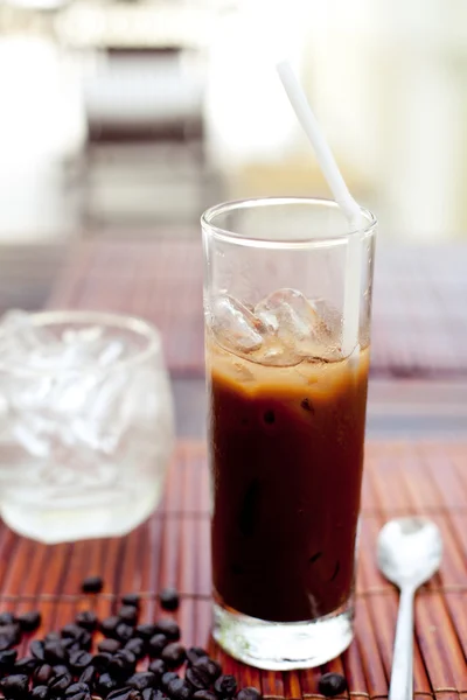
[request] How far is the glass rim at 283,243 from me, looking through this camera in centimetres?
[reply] 44.4
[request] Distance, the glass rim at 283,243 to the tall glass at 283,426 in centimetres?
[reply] 6.5
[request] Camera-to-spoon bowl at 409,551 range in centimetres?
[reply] 53.6
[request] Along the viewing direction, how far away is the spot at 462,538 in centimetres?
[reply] 55.6
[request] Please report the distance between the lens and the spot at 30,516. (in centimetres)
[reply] 55.4
